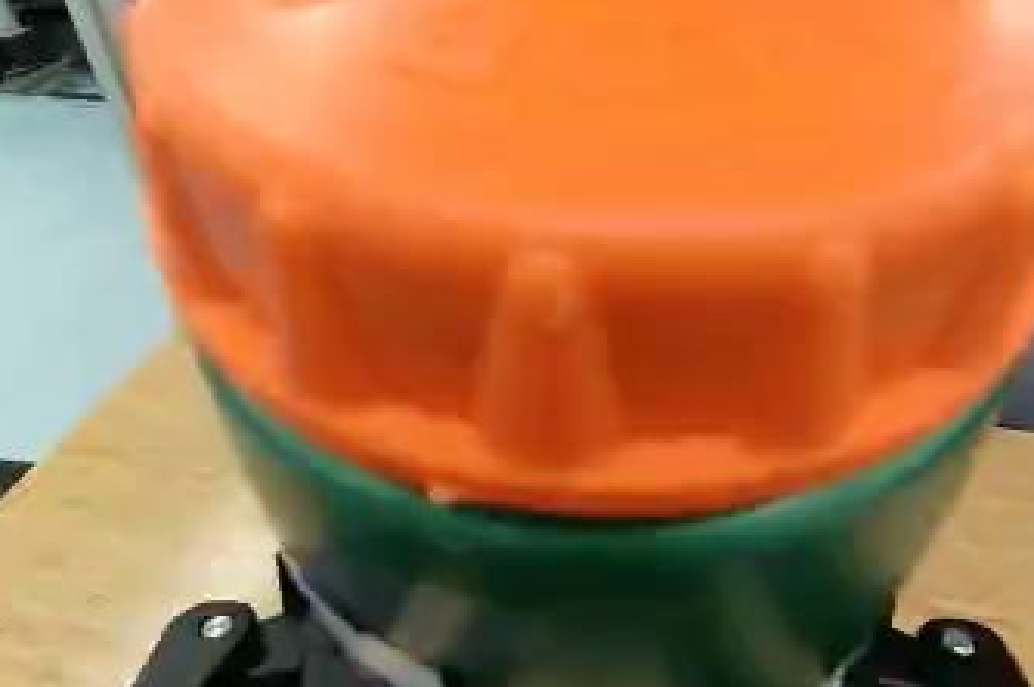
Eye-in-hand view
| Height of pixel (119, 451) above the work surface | 0.0 cm |
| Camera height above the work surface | 37.0 cm |
